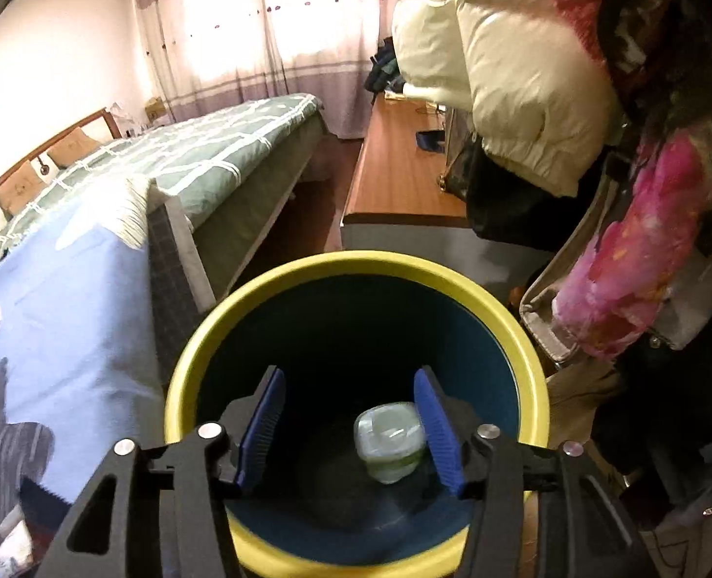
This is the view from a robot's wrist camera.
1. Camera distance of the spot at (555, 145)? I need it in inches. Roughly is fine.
6 in
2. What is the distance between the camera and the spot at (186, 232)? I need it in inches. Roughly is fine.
17 in
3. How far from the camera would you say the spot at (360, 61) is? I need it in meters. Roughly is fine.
2.10 m
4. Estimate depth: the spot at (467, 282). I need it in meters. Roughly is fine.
0.22 m
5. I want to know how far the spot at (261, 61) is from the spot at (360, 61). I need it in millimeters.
946 mm
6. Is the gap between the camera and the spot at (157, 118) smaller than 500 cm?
yes
